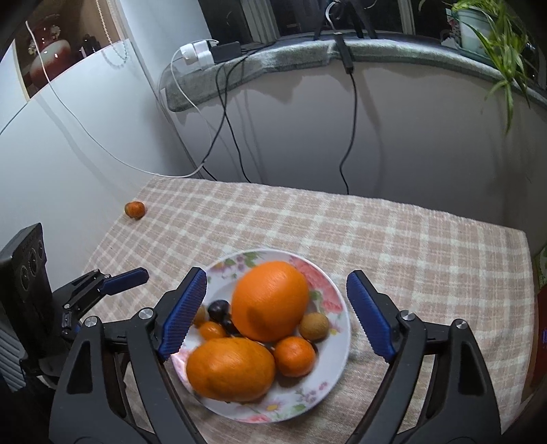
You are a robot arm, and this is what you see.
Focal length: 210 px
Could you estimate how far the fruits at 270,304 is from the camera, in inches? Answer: Somewhere near 5.9 inches.
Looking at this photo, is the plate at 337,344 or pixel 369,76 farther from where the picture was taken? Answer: That's pixel 369,76.
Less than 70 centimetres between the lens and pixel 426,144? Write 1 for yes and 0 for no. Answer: 1
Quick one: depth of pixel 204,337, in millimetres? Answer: Maybe 180 millimetres.
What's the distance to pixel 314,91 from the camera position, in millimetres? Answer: Maybe 317 millimetres.
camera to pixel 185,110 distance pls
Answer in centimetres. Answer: Maybe 46.3 centimetres.
